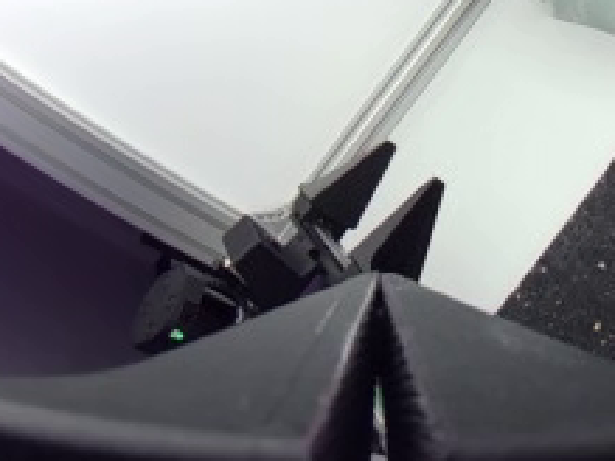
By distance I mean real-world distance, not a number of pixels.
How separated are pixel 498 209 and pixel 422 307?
569 millimetres

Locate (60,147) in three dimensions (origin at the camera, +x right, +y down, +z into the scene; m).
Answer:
(-0.296, -0.089, 0.719)

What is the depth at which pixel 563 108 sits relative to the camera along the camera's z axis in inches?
24.09

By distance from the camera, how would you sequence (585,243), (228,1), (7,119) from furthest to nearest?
(228,1) > (7,119) > (585,243)

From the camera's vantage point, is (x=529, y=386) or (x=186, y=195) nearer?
(x=529, y=386)

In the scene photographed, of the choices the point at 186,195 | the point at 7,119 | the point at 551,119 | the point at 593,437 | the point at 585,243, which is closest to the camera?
the point at 593,437

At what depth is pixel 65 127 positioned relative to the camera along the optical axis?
2.331 ft

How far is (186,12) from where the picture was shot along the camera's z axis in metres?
0.735

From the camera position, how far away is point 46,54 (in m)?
0.709

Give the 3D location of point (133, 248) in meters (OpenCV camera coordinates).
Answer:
(-0.807, 0.101, 2.902)

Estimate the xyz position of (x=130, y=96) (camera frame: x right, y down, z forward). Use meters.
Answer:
(-0.223, -0.159, 0.766)

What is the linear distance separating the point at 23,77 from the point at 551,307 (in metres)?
0.631

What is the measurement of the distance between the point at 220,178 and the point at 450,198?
0.320 metres

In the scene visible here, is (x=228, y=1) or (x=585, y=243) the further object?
(x=228, y=1)

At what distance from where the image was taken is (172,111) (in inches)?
31.15

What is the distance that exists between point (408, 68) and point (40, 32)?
475 millimetres

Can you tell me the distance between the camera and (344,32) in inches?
31.70

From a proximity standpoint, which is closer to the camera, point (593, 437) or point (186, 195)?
point (593, 437)

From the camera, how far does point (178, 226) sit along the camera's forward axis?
0.813 m

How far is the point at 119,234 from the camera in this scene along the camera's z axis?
2.888 m

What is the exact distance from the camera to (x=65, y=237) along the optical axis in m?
2.597

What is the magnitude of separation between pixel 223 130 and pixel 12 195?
2074 mm

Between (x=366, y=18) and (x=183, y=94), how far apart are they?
0.848 feet
